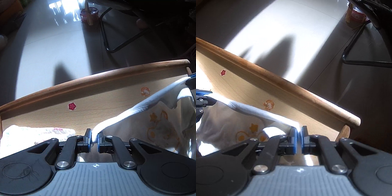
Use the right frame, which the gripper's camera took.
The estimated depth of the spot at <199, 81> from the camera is 22.8 cm.
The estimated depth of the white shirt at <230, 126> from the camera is 19.8 cm.
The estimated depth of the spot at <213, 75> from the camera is 25.4 cm.
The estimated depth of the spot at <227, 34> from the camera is 86.8 cm.
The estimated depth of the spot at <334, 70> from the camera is 68.6 cm.
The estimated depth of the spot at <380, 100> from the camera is 61.4 cm.
